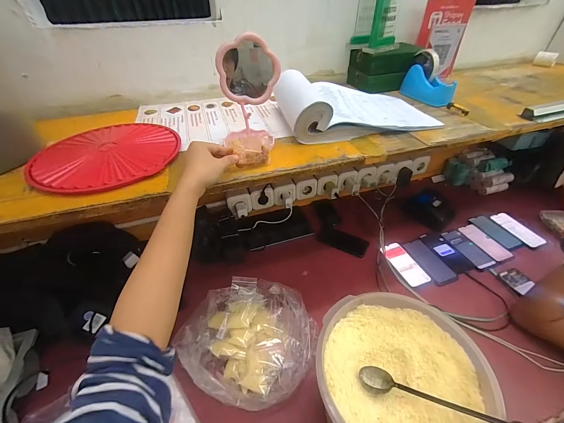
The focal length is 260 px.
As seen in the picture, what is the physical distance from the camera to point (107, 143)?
0.493m

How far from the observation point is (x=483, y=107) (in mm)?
661

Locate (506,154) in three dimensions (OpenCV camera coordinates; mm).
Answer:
(926, -237, 1083)

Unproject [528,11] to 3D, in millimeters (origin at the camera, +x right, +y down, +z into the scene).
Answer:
(858, -695, 913)

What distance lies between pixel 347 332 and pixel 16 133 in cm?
74.9

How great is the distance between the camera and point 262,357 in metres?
0.570

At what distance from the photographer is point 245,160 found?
45.3 centimetres

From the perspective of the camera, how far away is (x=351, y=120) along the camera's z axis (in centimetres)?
56.2

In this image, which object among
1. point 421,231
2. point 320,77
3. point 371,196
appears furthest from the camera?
point 371,196

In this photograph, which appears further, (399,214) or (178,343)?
(399,214)

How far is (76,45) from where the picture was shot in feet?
1.916

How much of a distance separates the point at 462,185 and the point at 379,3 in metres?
0.860

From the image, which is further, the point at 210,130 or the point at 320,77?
the point at 320,77

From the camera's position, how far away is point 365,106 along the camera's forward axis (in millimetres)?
637

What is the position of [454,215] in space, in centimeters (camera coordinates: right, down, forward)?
(61.5, 1.4, 94.0)

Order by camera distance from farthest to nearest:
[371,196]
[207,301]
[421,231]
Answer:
[371,196], [421,231], [207,301]

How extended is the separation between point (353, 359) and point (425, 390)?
110mm

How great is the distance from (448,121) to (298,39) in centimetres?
45.5

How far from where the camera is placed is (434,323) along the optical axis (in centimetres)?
46.8

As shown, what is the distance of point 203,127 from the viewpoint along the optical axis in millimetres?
593

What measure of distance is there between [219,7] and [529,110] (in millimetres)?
767

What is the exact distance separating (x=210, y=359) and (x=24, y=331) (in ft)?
1.329
